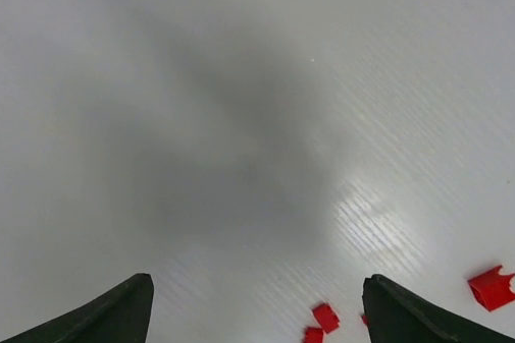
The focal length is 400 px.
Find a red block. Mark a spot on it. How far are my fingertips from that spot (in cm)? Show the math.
Where the fingertips would meet: pixel (256, 281), depth ≈ 14.9 cm
Red block: pixel (492, 286), depth ≈ 23.5 cm
Ahead = object depth - fingertip depth = 23.5 - 14.9 = 8.6 cm
Right of the fingertips ≈ 13.7 cm
Down from the fingertips ≈ 1.6 cm
Total distance = sqrt(ahead^2 + right^2 + down^2) = sqrt(8.6^2 + 13.7^2 + 1.6^2) = 16.3 cm
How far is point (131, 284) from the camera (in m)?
0.129
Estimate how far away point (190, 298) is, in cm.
25.4
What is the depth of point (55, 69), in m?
0.225
